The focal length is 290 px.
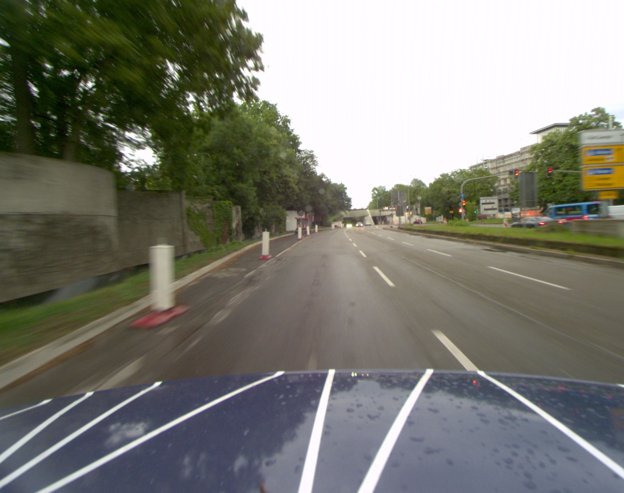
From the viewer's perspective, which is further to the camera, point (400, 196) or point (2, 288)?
point (400, 196)

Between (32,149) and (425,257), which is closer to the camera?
(32,149)

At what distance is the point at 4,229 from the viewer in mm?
7462

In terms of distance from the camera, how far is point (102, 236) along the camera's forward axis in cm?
968

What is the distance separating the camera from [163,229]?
15642 millimetres

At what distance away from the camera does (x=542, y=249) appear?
464 inches

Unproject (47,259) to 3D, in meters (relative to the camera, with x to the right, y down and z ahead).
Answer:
(-6.82, 0.30, 8.12)

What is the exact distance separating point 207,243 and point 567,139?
58.2 m

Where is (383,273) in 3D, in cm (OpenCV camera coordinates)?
(241, 87, 954)

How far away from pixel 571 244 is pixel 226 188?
27915 millimetres

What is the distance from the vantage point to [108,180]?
1006cm

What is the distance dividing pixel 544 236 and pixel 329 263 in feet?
36.2

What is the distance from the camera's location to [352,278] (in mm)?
8847

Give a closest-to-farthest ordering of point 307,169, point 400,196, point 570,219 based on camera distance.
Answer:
point 570,219 → point 400,196 → point 307,169

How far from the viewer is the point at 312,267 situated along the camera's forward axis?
11.2 metres

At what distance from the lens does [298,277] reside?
29.6ft

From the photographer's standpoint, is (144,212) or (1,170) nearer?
(1,170)

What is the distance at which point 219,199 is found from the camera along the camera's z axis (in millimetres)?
24674

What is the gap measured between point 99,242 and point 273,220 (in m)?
26.9

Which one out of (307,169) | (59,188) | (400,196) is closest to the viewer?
(59,188)

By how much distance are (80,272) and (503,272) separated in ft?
41.2

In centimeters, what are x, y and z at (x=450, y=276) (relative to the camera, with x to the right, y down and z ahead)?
(415, 89, 842)

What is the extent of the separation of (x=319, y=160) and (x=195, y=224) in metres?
45.3
